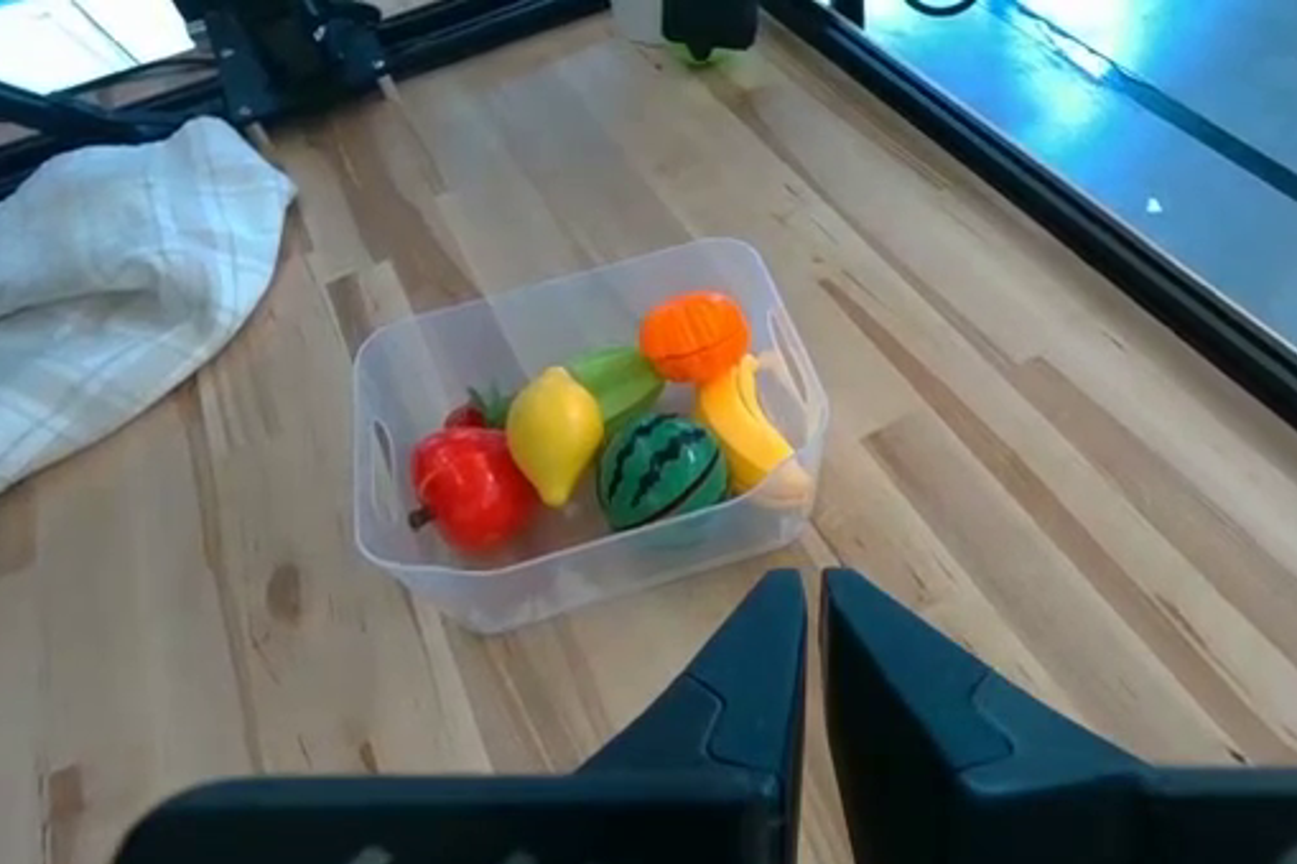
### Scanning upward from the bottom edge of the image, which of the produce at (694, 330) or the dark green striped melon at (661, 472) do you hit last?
the produce

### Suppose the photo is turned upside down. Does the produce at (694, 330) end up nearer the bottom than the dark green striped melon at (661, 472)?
yes

